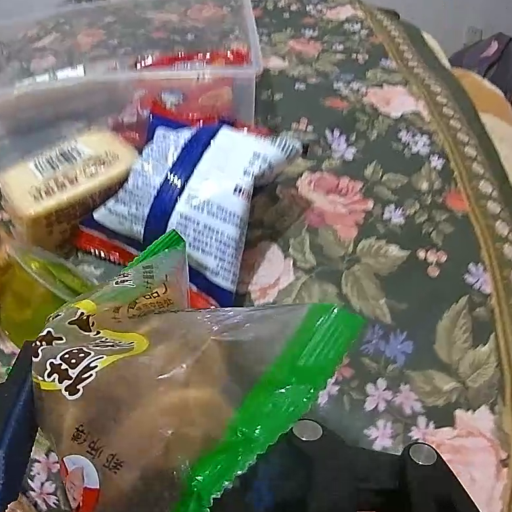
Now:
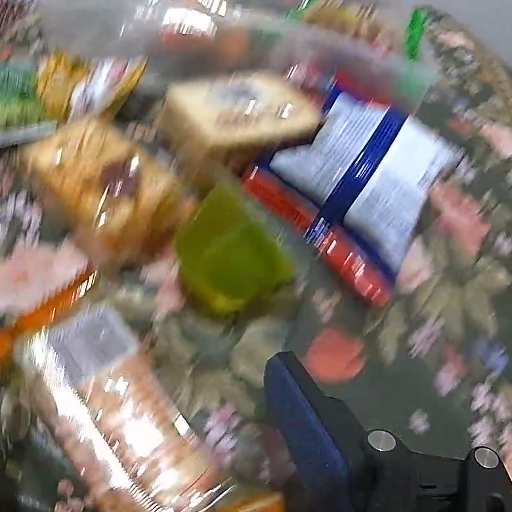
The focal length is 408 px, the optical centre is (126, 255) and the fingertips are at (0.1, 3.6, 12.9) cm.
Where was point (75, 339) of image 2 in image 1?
out of view
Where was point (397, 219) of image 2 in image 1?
[214, 238]
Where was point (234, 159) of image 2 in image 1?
[59, 223]
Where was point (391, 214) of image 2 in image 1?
[206, 235]
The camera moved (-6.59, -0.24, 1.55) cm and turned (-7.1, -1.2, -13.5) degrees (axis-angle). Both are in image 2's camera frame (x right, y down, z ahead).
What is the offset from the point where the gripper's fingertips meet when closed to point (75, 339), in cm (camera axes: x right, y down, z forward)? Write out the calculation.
In image 1: out of view, so can't triangulate
Depth ~ 11.4 cm
Right of the camera = (x - centre x) * depth / focal length = (75 - 126) * 11.4 / 408 = -1.4 cm
Down from the camera = (y - centre y) * depth / focal length = (339 - 255) * 11.4 / 408 = 2.3 cm
Offset = (right, down, depth) - fingertips = (-1.4, 2.3, 11.4) - (0.1, 3.6, 12.9) = (-1.5, -1.3, -1.5) cm
Between the fingers? maybe
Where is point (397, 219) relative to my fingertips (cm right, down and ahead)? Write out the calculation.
In image 1: (214, 238)
Lens distortion: too large to triangulate
Depth ~ 13.1 cm
Right of the camera ~ 10.4 cm
Down from the camera ~ -1.4 cm
Offset = (right, down, depth) - fingertips = (10.4, -1.4, 13.1) - (0.1, 3.6, 12.9) = (10.3, -5.0, 0.2) cm
Between the fingers? no
